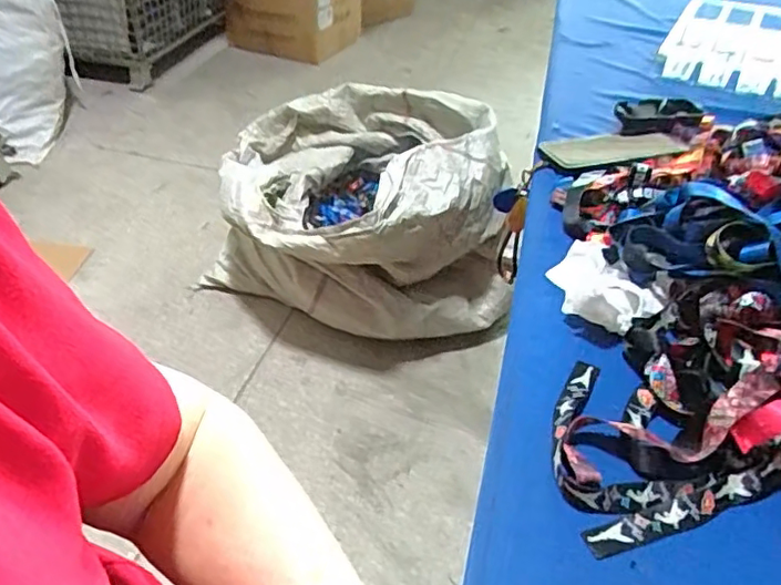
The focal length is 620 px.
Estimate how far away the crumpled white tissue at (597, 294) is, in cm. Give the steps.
Endpoints: (569, 247), (658, 312)
Actual size ~ 10.1 cm
Size in pixels = sqrt((658 - 569)**2 + (312 - 247)**2) = 110 px
Depth = focal length * actual size / size in pixels = 620 * 10.1 / 110 = 56.9 cm
